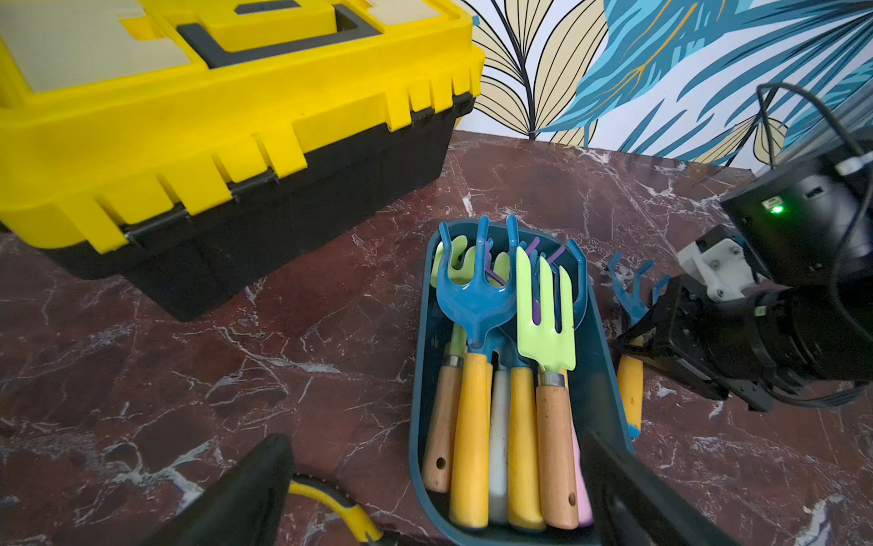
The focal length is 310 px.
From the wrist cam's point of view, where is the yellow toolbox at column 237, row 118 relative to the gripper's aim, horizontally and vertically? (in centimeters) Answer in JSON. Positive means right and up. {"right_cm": -12, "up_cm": 8}
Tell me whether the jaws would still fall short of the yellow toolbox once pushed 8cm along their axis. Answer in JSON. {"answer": true}
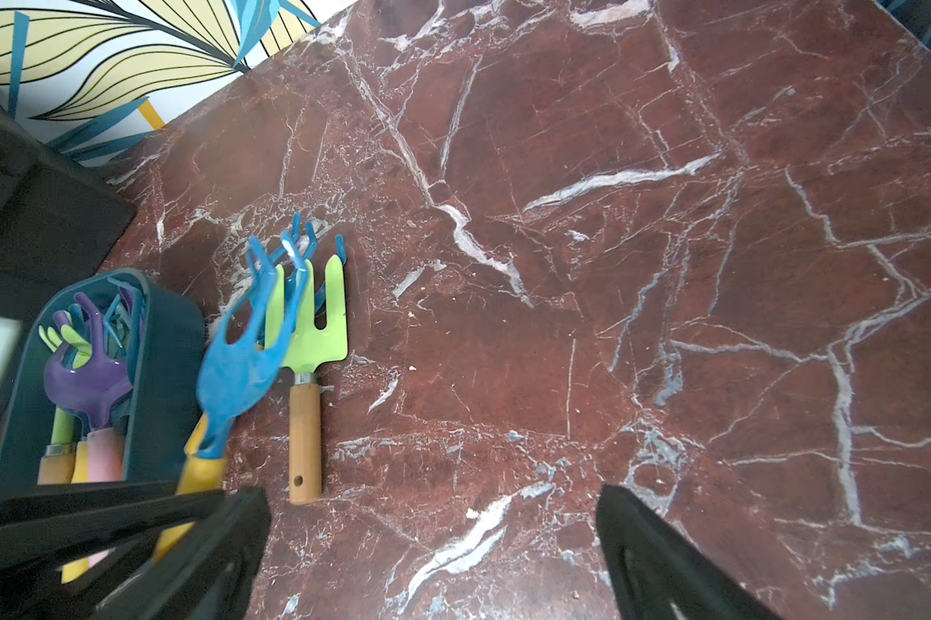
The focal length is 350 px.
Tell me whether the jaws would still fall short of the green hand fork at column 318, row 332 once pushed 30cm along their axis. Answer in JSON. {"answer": false}
